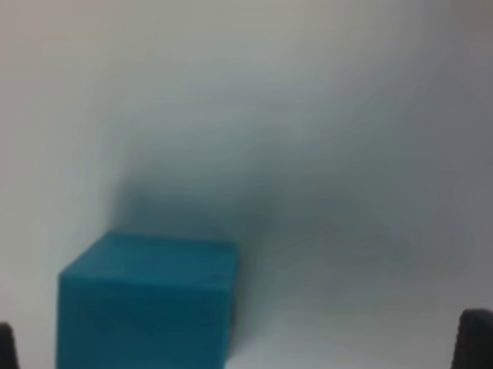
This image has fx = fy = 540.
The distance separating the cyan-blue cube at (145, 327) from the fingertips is 0.7 in.
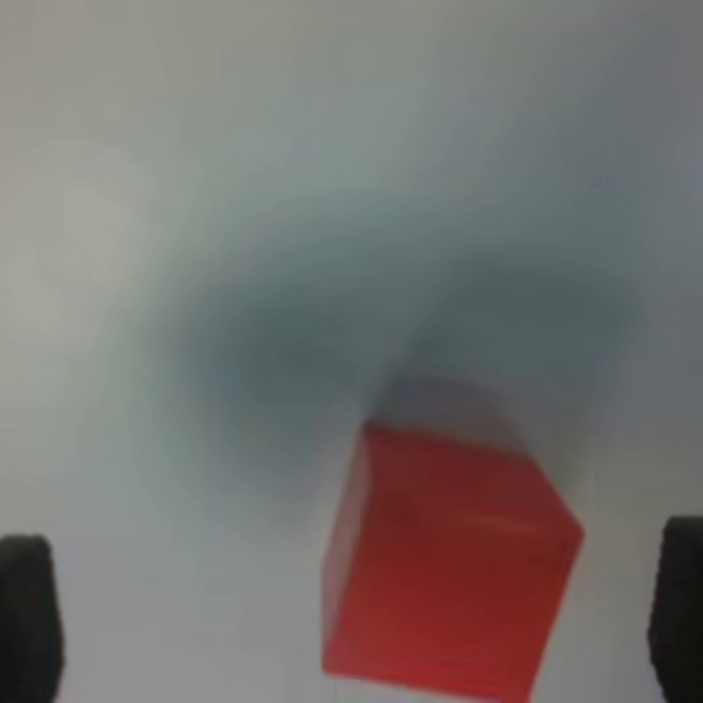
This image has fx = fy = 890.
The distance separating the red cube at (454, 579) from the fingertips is 1.8 in.
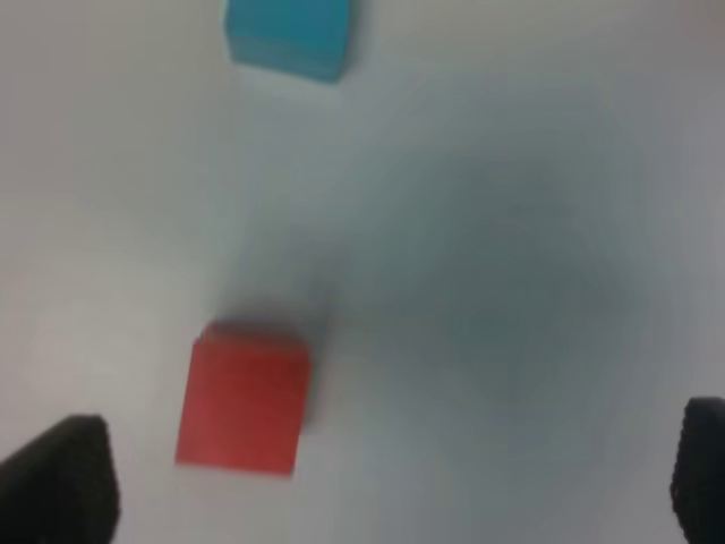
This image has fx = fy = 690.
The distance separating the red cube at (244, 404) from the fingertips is 4.7 in.
